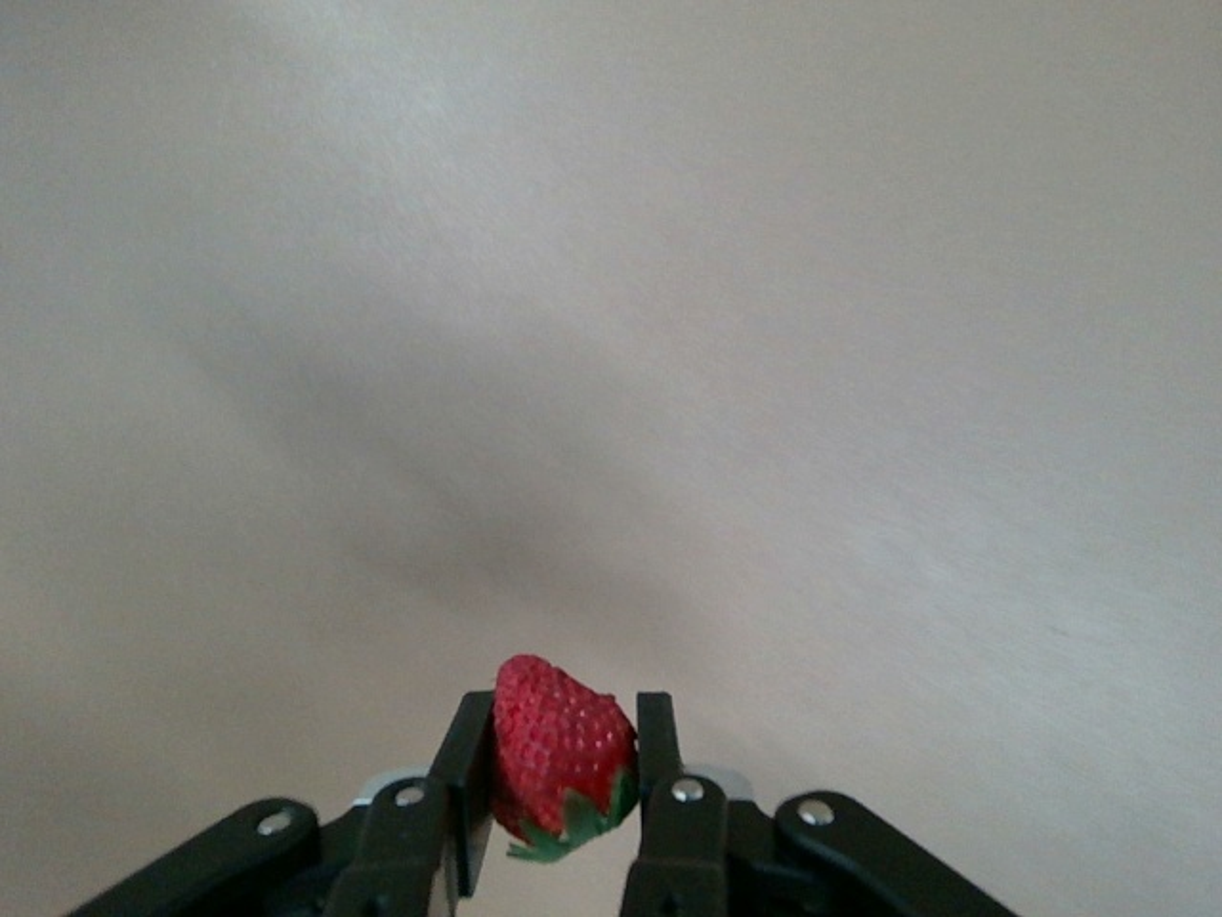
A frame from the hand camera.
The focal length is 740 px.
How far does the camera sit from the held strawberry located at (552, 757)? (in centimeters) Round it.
13 centimeters.
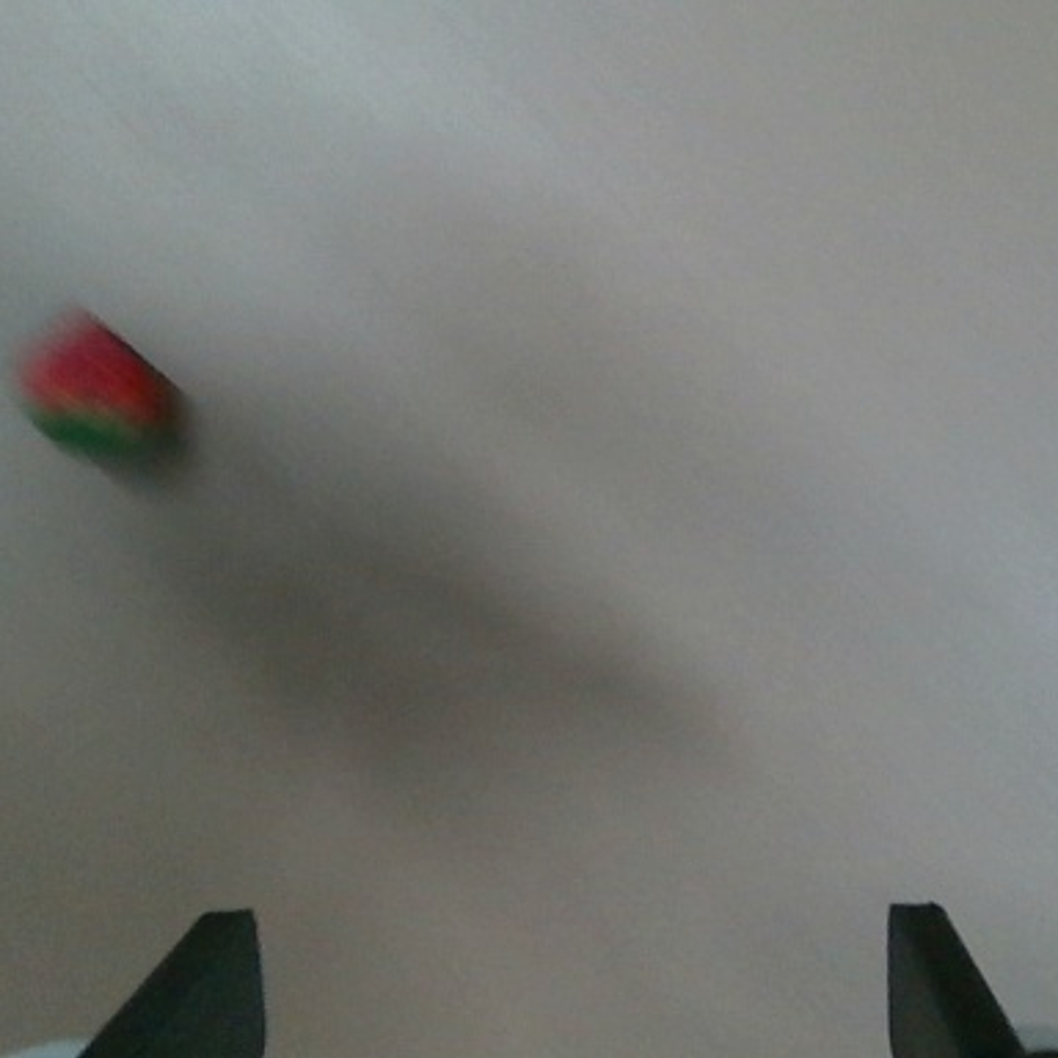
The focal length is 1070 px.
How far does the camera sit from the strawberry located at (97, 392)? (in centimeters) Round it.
28 centimeters.
